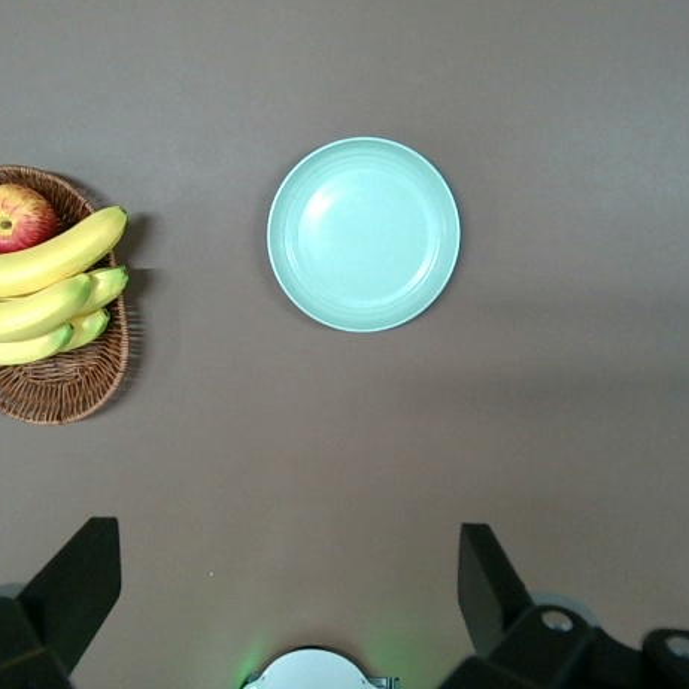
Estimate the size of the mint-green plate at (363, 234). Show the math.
Actual span ≈ 19.8 cm
Opposite edges: (363, 137), (363, 331)
Span in pixels = 331 − 137 = 194 px
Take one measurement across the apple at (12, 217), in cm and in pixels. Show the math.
Actual span ≈ 6.2 cm
Opposite edges: (2, 185), (23, 247)
Span in pixels = √((23 − 2)² + (247 − 185)²) = 65 px
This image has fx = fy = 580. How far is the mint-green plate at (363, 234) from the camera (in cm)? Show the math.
Distance = focal length × actual span / span in pixels = 580 × 19.8 / 194 = 59.2 cm
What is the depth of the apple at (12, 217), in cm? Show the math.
Distance = focal length × actual span / span in pixels = 580 × 6.2 / 65 = 55.3 cm
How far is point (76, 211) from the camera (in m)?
0.596
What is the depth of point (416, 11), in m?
0.574
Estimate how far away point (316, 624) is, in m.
0.717
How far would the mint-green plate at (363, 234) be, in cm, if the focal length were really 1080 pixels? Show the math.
Distance = focal length × actual span / span in pixels = 1080 × 19.8 / 194 = 110.2 cm
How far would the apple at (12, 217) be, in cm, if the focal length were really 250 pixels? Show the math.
Distance = focal length × actual span / span in pixels = 250 × 6.2 / 65 = 23.8 cm
